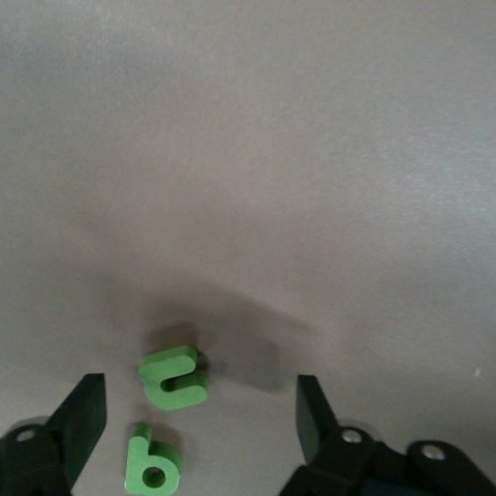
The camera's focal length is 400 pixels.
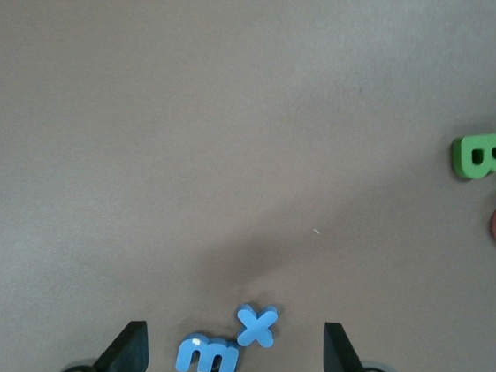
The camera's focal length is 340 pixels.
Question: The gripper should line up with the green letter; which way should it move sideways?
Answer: right

